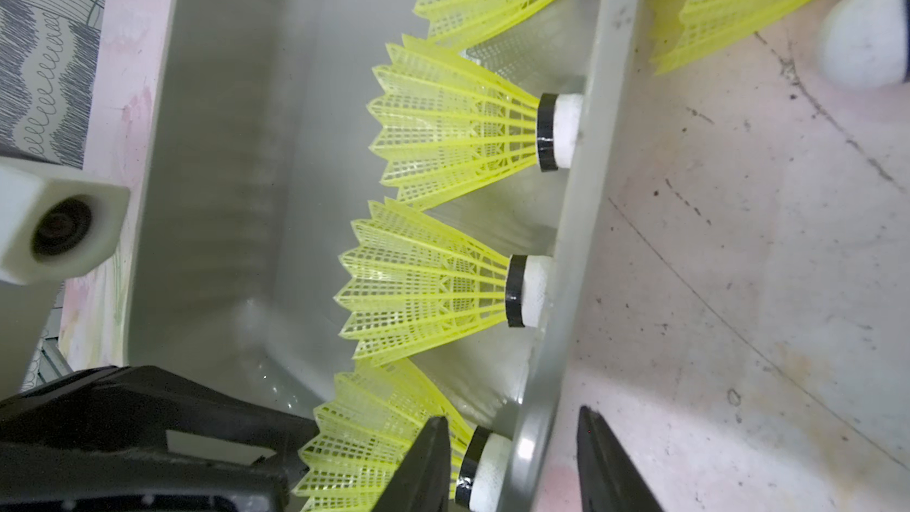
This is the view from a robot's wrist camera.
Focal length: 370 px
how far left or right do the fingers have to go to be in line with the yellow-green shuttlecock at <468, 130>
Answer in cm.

left: 1.5 cm

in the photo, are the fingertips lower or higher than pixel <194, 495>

higher

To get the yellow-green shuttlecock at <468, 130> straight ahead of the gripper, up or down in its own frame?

up

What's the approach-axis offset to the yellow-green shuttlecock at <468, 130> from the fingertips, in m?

0.065 m

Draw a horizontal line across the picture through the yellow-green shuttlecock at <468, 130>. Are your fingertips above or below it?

below

